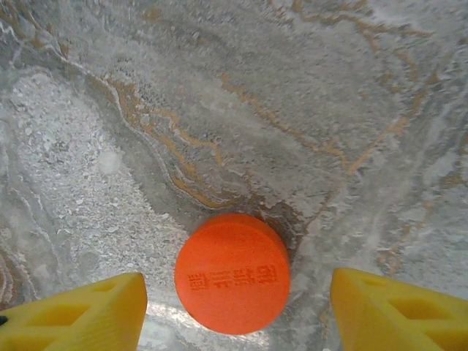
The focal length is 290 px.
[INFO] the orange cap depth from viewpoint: 12.1 cm
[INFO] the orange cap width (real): 4.9 cm
